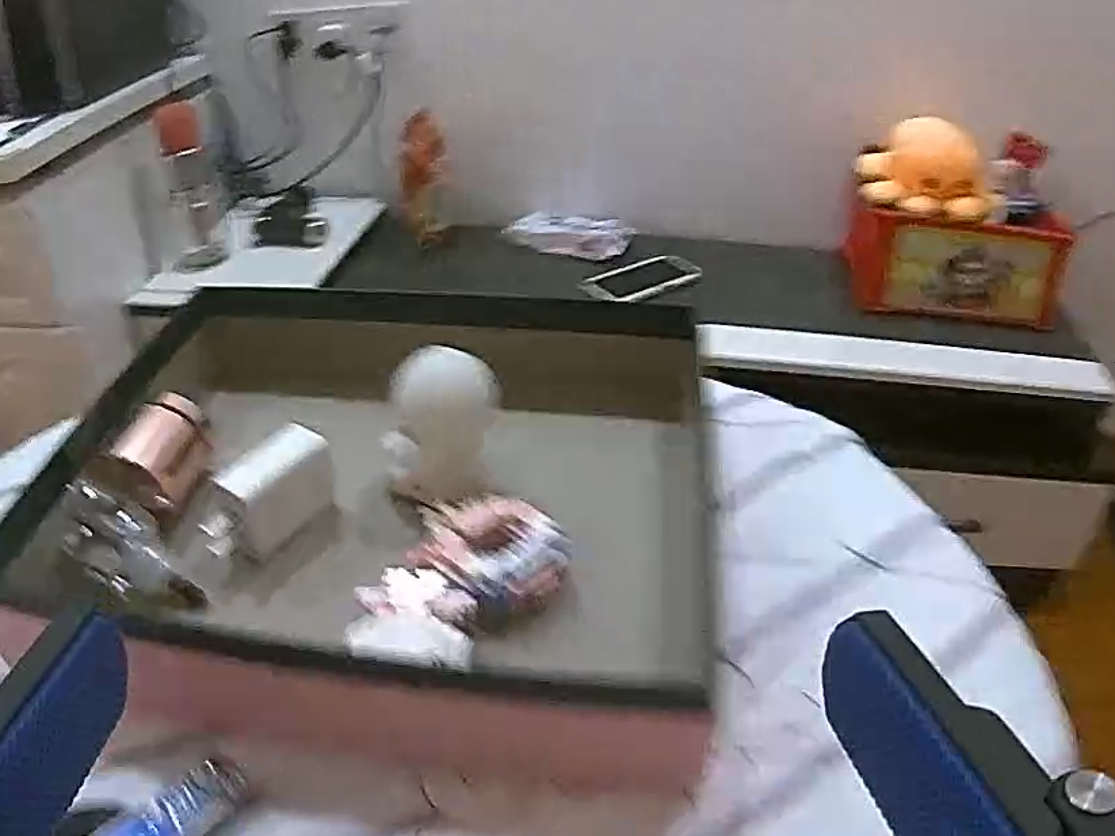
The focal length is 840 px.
Hooking the orange plush and towing it rightward across the picture would take it which way, toward the centre or away from the centre?
away from the centre

If you could just squeeze the white figurine through an opening, would the orange plush make it through that same opening?
no

From the camera's view, which of left or right makes the statement 'the white figurine lies to the ___ of the orange plush' untrue?
right

If the photo is trimmed a little at a time from the bottom, which of the orange plush or the white figurine gets cut off first?
the white figurine

Turn the image a quarter turn anticlockwise: which of the white figurine or the orange plush is then nearer the right-hand edge?
the white figurine

Would the orange plush fit inside a box that only just holds the white figurine?
no

